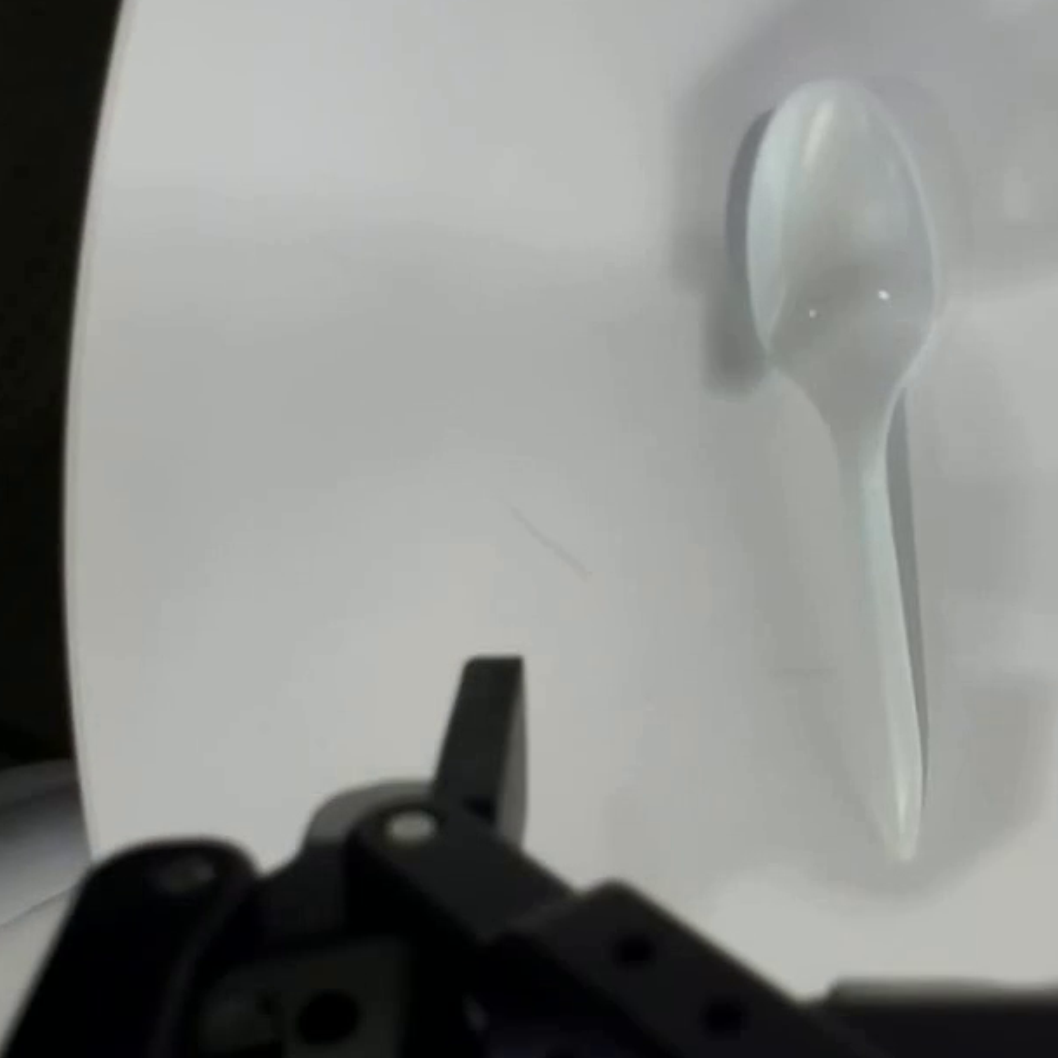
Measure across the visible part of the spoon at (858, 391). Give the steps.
True span: about 13.9 cm
Edge pixels: (814, 82), (920, 821)
Apparent span = sqrt((920 - 814)^2 + (821 - 82)^2) = 747 px
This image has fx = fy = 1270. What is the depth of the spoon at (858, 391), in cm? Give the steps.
Distance from the camera = focal length * true span / apparent span = 1270 * 13.9 / 747 = 23.6 cm
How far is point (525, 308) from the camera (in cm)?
22.6
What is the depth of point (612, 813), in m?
0.26
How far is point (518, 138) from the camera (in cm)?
21.7
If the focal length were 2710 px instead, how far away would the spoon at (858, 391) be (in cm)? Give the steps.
Distance from the camera = focal length * true span / apparent span = 2710 * 13.9 / 747 = 50.4 cm
